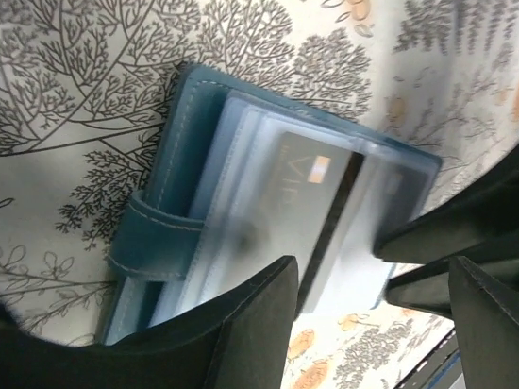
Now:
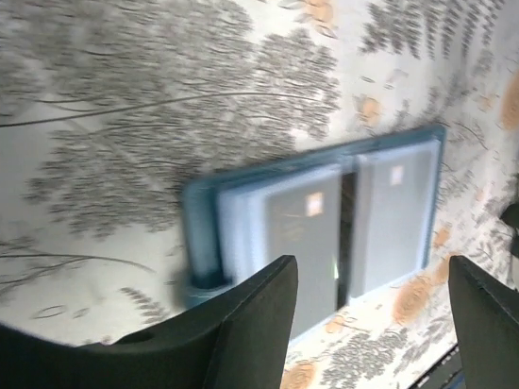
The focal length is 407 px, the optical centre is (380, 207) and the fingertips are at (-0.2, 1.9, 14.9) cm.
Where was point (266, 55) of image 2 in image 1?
[304, 58]
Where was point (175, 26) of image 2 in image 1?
[215, 31]
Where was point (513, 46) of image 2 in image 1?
out of view
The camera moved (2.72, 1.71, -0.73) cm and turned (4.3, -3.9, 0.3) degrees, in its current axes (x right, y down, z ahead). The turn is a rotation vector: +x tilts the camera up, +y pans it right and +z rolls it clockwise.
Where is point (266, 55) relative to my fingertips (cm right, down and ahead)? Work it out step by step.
Same point in image 1: (304, 58)
Lens distortion: small
Corrected for the turn = (304, 58) rotated by (-4.3, 3.9, -0.3) degrees = (333, 93)
Shift in x = 333 − 266 = 67 px
Pixels from centre = 333 − 380 = -47 px
Depth = (focal length × move right − pixels from centre × move ahead) / shift = (407 × 2.72 − (-47) × (-0.73)) / 67 = (1107.04 − 34.31) / 67 = 1072.73 / 67 = 16.0 cm
Right of the camera = (x − centre x) × depth / focal length = (266 − 380) × 16.0 / 407 = -4.5 cm
Down from the camera = (y − centre y) × depth / focal length = (55 − 207) × 16.0 / 407 = -6.0 cm
From the fingertips = (right, down, depth) − fingertips = (-4.5, -6.0, 16.0) − (-0.2, 1.9, 14.9) = (-4.3, -7.9, 1.1) cm
Is that point where the fingertips would close? no
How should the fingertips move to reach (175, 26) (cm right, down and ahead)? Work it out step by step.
Same point in image 1: (215, 31)
Lens distortion: small
Corrected for the turn = (215, 31) rotated by (-4.3, 3.9, -0.3) degrees = (250, 71)
Shift in x = 250 − 175 = 75 px
Pixels from centre = 250 − 380 = -130 px
Depth = (focal length × move right − pixels from centre × move ahead) / shift = (407 × 2.72 − (-130) × (-0.73)) / 75 = (1107.04 − 94.9) / 75 = 1012.14 / 75 = 13.5 cm
Right of the camera = (x − centre x) × depth / focal length = (175 − 380) × 13.5 / 407 = -6.8 cm
Down from the camera = (y − centre y) × depth / focal length = (26 − 207) × 13.5 / 407 = -6.0 cm
From the fingertips = (right, down, depth) − fingertips = (-6.8, -6.0, 13.5) − (-0.2, 1.9, 14.9) = (-6.6, -7.9, -1.4) cm
Is that point where the fingertips would close? no
